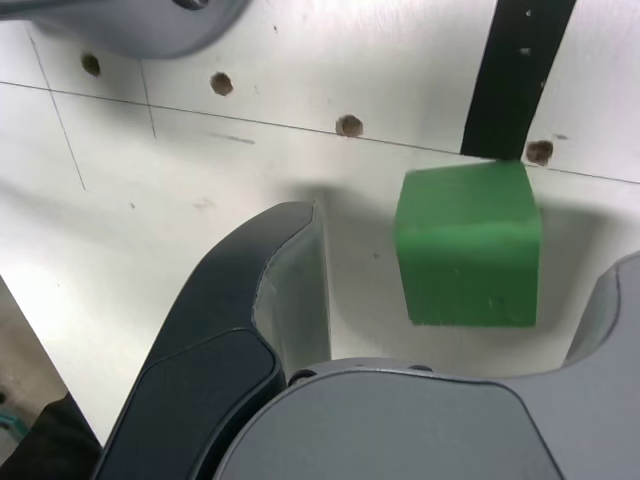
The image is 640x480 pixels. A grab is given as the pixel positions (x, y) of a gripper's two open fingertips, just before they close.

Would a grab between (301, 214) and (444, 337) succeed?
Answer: No

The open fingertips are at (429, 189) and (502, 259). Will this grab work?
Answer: No

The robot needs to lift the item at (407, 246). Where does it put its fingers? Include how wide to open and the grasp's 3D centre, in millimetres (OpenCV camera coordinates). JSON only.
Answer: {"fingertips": [[380, 231], [563, 221]], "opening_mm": 62, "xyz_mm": [53, -5, 140]}

